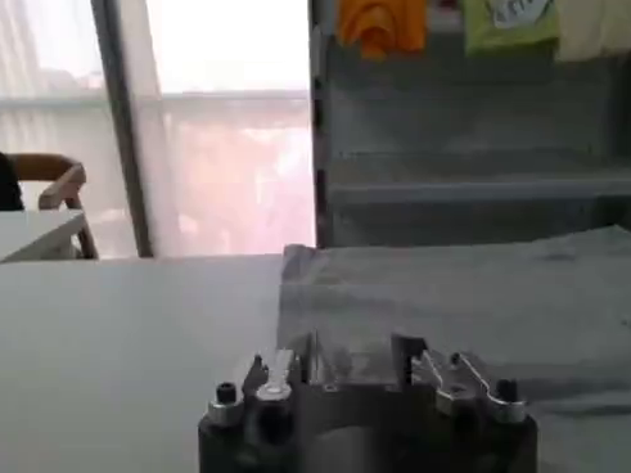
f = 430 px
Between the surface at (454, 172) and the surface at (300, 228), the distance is 0.70 meters.
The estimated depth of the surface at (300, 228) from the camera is 1.63 meters.
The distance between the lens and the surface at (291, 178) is 1.56 meters.
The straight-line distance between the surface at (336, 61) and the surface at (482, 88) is 0.45 meters.
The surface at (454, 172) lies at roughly 1.09 meters from the camera.
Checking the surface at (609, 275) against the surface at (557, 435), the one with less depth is the surface at (557, 435).
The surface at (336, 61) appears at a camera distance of 1.24 meters.
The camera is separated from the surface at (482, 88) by 1.26 meters.
